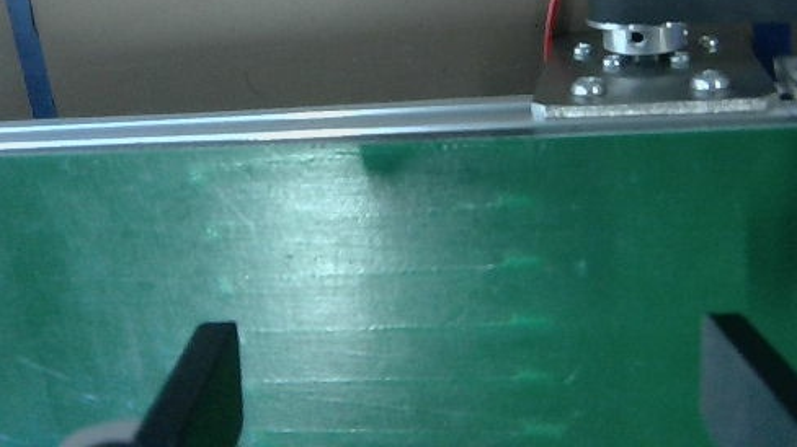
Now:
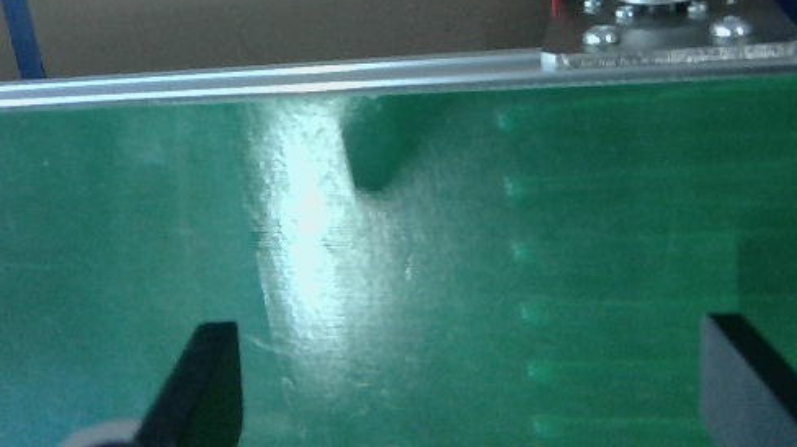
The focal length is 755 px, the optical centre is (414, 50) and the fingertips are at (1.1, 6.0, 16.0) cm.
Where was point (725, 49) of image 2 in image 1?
[704, 103]
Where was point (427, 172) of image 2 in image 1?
[419, 209]
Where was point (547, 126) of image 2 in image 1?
[536, 171]
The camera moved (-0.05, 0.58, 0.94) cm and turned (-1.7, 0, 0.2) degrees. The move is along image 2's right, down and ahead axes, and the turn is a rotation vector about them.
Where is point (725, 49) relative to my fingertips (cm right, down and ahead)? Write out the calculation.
In image 1: (704, 103)
Lens distortion: small
With the camera's turn undone = (704, 103) rotated by (1.7, 0, -0.2) degrees = (704, 80)
Shift in y = 80 − 49 = 31 px
Pixels from centre = 80 − 50 = 30 px
Depth = (focal length × move down − pixels from centre × move ahead) ÷ shift = (755 × 0.58 − 30 × 0.94) ÷ 31 = (437.9 − 28.2) ÷ 31 = 409.7 ÷ 31 = 13.2 cm
Right of the camera = (x − centre x) × depth ÷ focal length = (725 − 414) × 13.2 ÷ 755 = 5.4 cm
Down from the camera = (y − centre y) × depth ÷ focal length = (49 − 50) × 13.2 ÷ 755 = 0.0 cm
Offset = (right, down, depth) − fingertips = (5.4, 0.0, 13.2) − (1.1, 6.0, 16.0) = (4.3, -6.0, -2.8) cm
Between the fingers? no
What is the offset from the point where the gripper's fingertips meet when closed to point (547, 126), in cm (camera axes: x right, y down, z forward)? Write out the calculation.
In image 1: (536, 171)
Lens distortion: small
With the camera's turn undone = (536, 171) rotated by (1.7, 0, -0.2) degrees = (536, 148)
Shift in y = 148 − 126 = 22 px
Pixels from centre = 148 − 50 = 98 px
Depth = (focal length × move down − pixels from centre × move ahead) ÷ shift = (755 × 0.58 − 98 × 0.94) ÷ 22 = (437.9 − 92.12) ÷ 22 = 345.78 ÷ 22 = 15.7 cm
Right of the camera = (x − centre x) × depth ÷ focal length = (547 − 414) × 15.7 ÷ 755 = 2.8 cm
Down from the camera = (y − centre y) × depth ÷ focal length = (126 − 50) × 15.7 ÷ 755 = 1.6 cm
Offset = (right, down, depth) − fingertips = (2.8, 1.6, 15.7) − (1.1, 6.0, 16.0) = (1.7, -4.4, -0.3) cm
Between the fingers? no
